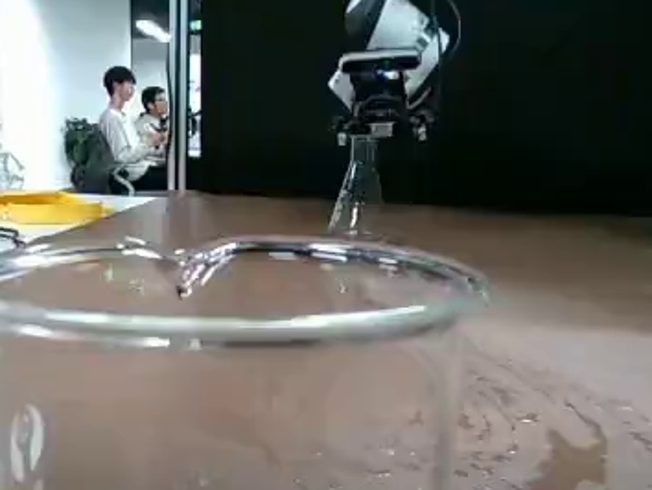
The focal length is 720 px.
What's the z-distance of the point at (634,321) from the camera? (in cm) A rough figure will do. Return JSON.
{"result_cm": 63}

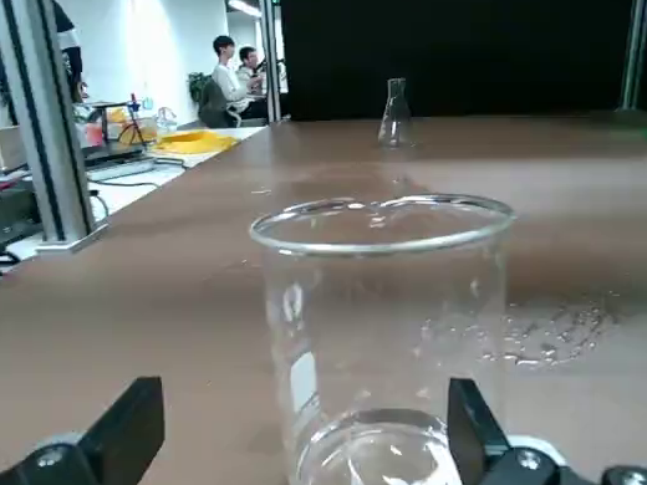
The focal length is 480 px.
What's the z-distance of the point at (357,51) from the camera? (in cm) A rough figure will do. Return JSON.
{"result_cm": 158}

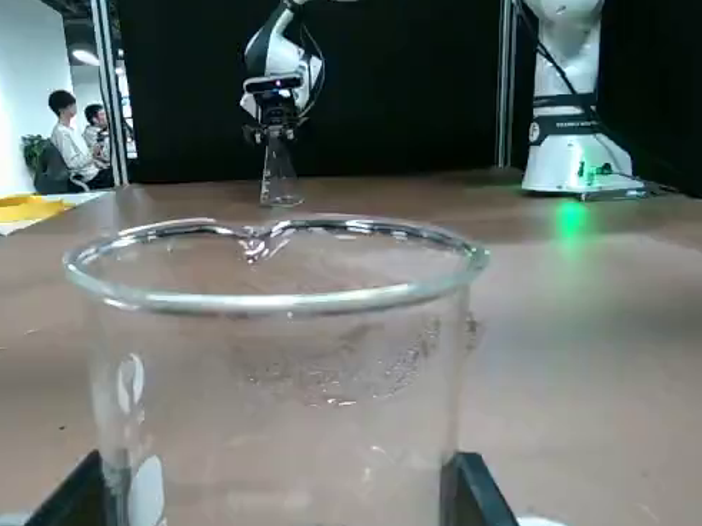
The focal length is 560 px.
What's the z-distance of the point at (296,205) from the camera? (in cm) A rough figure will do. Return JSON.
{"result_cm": 107}

